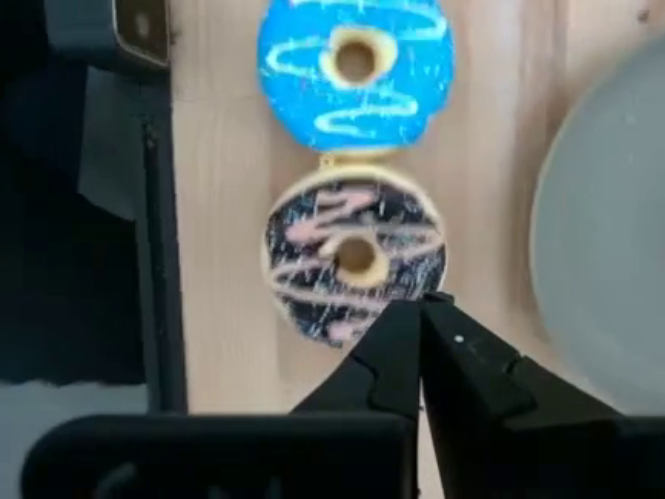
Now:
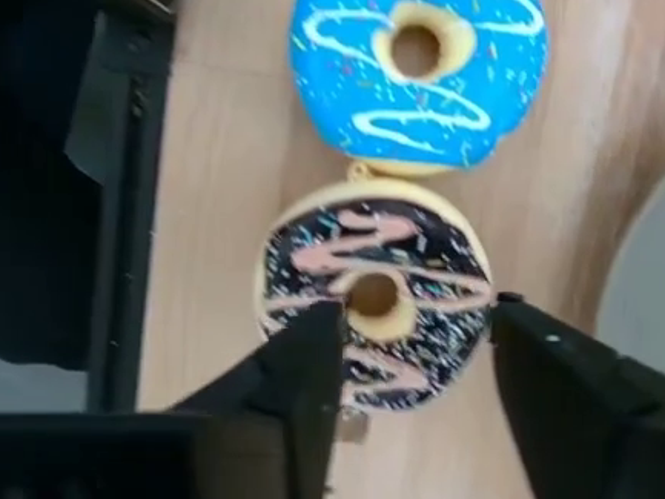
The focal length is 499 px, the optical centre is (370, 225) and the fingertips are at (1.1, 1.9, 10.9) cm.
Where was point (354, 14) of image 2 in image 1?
[301, 45]
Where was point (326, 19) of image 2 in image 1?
[282, 52]
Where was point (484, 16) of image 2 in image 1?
[400, 29]
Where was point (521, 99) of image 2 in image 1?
[439, 87]
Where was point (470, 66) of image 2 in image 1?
[396, 69]
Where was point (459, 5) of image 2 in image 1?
[380, 25]
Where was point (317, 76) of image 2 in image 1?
[282, 95]
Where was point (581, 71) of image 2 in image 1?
[489, 53]
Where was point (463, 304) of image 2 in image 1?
[420, 250]
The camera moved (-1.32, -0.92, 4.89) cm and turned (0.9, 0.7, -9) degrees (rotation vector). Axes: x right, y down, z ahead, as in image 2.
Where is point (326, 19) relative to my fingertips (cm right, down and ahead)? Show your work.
Same point in image 1: (282, 52)
Lens distortion: small
Corrected for the turn = (282, 52) rotated by (-0.9, -0.7, 9) degrees = (304, 48)
Parallax in y = 48 − 19 = 29 px
Pixels from centre = 48 − 225 = -177 px
Depth = (focal length × move down − pixels from centre × move ahead) ÷ parallax = (499 × (-0.92) − (-177) × 4.89) ÷ 29 = (-459.08 − (-865.53)) ÷ 29 = 406.45 ÷ 29 = 14.0 cm
Right of the camera = (x − centre x) × depth ÷ focal length = (326 − 370) × 14.0 ÷ 499 = -1.2 cm
Down from the camera = (y − centre y) × depth ÷ focal length = (19 − 225) × 14.0 ÷ 499 = -5.8 cm
Offset = (right, down, depth) − fingertips = (-1.2, -5.8, 14.0) − (1.1, 1.9, 10.9) = (-2.3, -7.7, 3.1) cm
Would closing now pinch that exact spot? no
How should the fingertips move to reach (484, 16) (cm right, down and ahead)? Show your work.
Same point in image 1: (400, 29)
Lens distortion: small
Corrected for the turn = (400, 29) rotated by (-0.9, -0.7, 9) degrees = (423, 45)
Parallax in x = 423 − 484 = -61 px
Pixels from centre = 423 − 370 = 53 px
Depth = (focal length × move right − pixels from centre × move ahead) ÷ parallax = (499 × (-1.32) − 53 × 4.89) ÷ (-61) = (-658.68 − 259.17) ÷ (-61) = -917.85 ÷ (-61) = 15.0 cm
Right of the camera = (x − centre x) × depth ÷ focal length = (484 − 370) × 15.0 ÷ 499 = 3.4 cm
Down from the camera = (y − centre y) × depth ÷ focal length = (16 − 225) × 15.0 ÷ 499 = -6.3 cm
Offset = (right, down, depth) − fingertips = (3.4, -6.3, 15.0) − (1.1, 1.9, 10.9) = (2.3, -8.2, 4.1) cm
Would closing now pinch that exact spot? no
